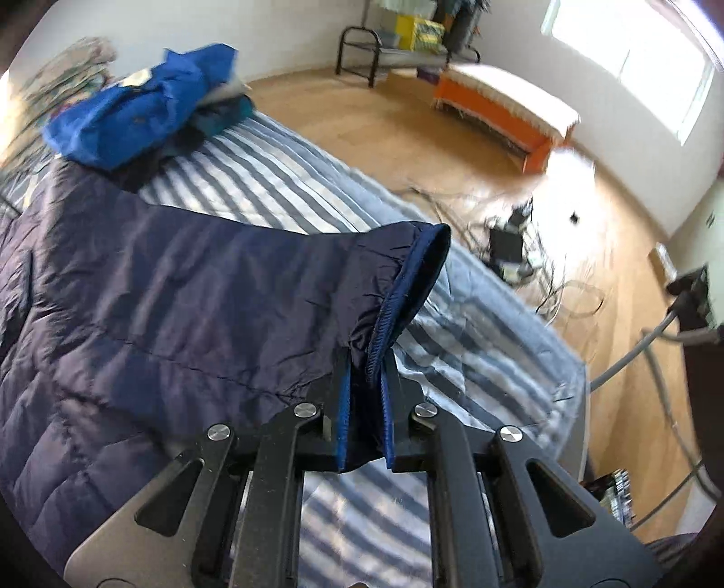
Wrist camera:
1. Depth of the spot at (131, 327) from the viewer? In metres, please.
0.159 meters
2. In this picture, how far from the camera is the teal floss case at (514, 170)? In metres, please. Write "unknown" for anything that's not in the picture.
unknown
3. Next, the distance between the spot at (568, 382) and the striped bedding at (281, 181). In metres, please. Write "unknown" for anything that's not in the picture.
0.368 meters
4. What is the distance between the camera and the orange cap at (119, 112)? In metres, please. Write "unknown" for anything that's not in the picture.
unknown
